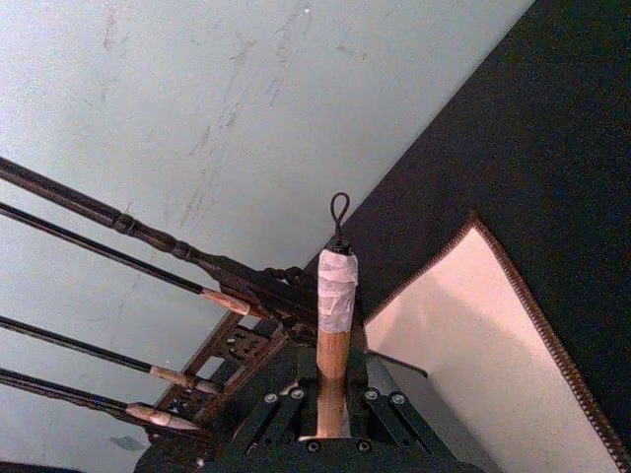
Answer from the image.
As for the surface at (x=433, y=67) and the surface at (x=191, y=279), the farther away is the surface at (x=191, y=279).
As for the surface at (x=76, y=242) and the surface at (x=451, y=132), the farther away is the surface at (x=451, y=132).
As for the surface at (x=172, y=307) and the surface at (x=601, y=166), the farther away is the surface at (x=172, y=307).
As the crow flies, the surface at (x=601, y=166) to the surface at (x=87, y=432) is 0.957 m.
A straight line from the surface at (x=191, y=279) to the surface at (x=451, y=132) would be 0.365 m long.
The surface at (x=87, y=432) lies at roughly 0.789 m from the camera.
